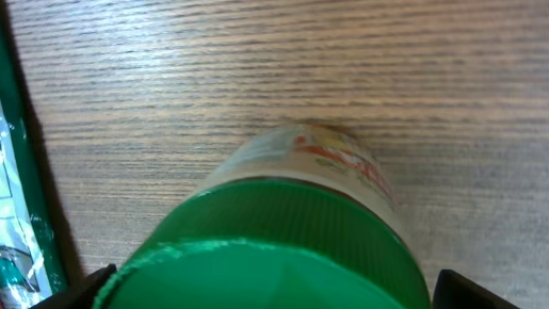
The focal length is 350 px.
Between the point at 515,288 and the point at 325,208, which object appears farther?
the point at 515,288

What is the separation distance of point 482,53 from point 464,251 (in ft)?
0.24

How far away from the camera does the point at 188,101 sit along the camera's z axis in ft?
0.44

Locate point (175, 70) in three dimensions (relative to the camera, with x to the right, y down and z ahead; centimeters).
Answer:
(-3.7, -3.2, 13.1)

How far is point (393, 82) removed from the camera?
0.12m

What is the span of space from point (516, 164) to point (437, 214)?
1.23 inches

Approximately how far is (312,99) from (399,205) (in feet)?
0.17

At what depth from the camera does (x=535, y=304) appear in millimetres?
131

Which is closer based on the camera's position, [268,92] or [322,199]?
[322,199]

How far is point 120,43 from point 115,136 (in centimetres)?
3.8

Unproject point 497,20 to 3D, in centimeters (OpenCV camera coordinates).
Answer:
(7.0, -4.2, 10.7)

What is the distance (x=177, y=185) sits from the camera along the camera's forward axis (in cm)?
14.6

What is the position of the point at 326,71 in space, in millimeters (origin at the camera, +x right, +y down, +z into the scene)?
(18, -29, 121)

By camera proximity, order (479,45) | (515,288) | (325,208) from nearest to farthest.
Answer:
(325,208)
(479,45)
(515,288)

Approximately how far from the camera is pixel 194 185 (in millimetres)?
144

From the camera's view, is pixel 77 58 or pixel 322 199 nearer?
pixel 322 199

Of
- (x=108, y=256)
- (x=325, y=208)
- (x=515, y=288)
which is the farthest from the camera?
(x=108, y=256)

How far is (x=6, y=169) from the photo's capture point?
5.79 inches

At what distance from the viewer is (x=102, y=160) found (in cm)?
14.9

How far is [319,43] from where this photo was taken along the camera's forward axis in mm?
119

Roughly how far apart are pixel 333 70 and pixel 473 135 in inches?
2.10

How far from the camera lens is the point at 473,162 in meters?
0.12

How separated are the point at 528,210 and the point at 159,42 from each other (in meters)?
0.15
